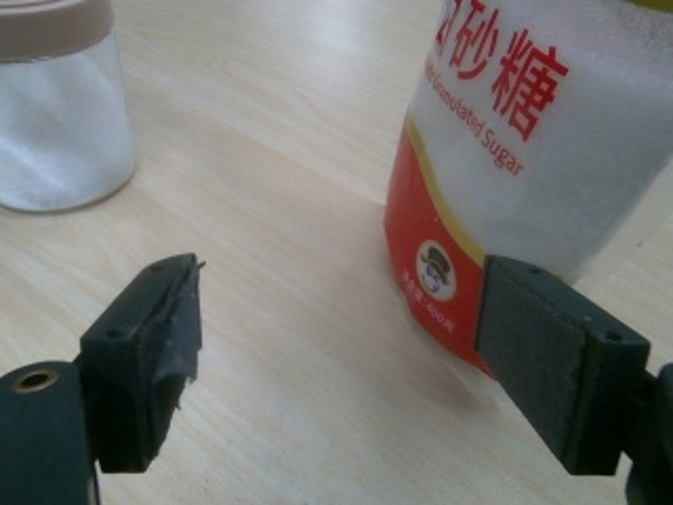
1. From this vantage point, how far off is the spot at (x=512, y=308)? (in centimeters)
about 9.3 cm
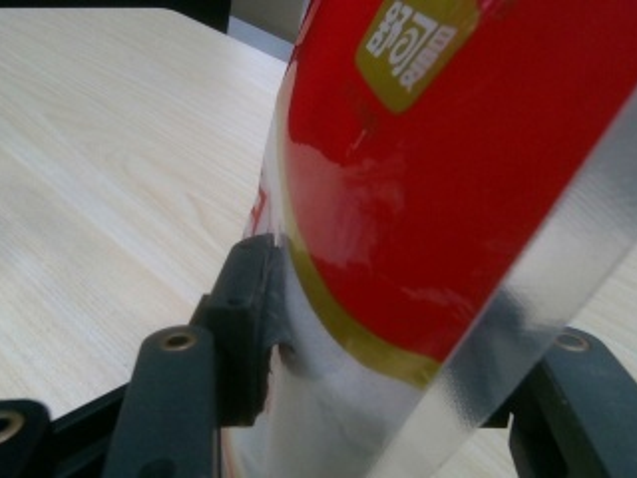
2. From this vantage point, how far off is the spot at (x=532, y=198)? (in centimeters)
about 5.4 cm
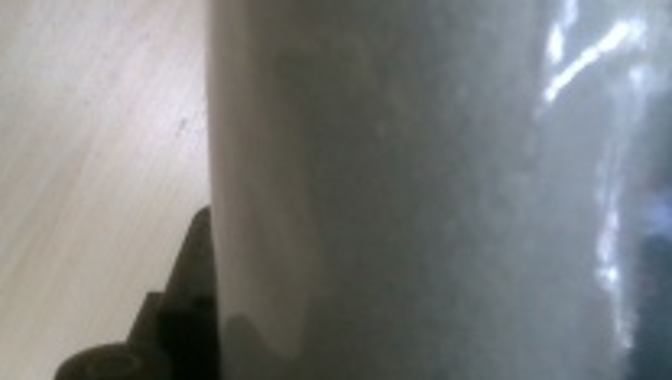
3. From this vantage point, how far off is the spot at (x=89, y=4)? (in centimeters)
about 25.3 cm
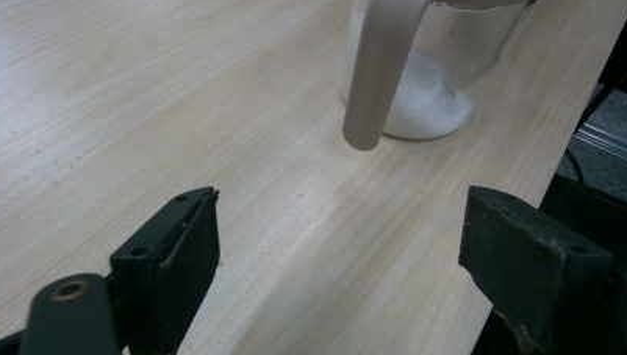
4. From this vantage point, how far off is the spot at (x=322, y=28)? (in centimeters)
about 24.6 cm
